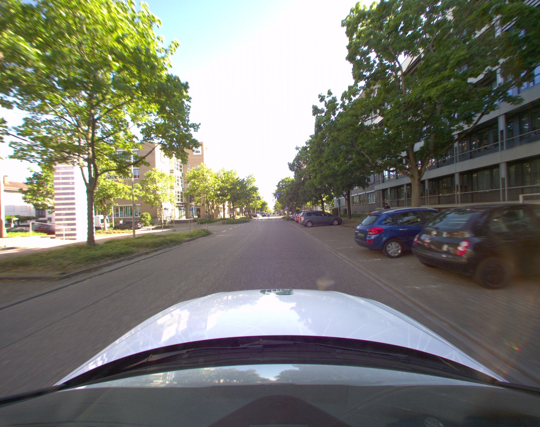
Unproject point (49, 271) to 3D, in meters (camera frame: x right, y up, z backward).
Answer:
(-6.55, -1.72, -5.90)

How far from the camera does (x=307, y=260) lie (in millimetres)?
6656

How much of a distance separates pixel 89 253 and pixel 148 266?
2653mm

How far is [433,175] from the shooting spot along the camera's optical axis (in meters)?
21.8

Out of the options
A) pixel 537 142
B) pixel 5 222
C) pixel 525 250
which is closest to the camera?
pixel 525 250

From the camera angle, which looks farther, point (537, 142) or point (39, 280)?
point (537, 142)

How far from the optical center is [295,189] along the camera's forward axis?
36.3m

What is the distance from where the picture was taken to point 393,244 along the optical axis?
248 inches

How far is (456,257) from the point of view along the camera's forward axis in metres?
3.91

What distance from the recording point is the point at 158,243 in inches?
404

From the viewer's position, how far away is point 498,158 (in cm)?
1546

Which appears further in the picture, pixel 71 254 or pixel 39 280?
pixel 71 254

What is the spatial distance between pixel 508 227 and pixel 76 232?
960 inches

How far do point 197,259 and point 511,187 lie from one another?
21.8m

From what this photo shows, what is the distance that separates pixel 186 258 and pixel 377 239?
663 centimetres

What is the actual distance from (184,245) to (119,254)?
12.4ft

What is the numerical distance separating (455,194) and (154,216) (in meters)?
47.2

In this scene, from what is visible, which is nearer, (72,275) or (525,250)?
(525,250)

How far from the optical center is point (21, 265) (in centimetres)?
642

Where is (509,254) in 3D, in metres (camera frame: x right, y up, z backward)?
(4.22, -0.74, -3.62)

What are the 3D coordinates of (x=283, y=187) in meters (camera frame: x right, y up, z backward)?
(2.90, 7.54, -63.48)

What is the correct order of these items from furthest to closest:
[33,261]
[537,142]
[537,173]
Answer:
[537,173] > [537,142] > [33,261]

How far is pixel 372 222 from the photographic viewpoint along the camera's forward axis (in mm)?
6640
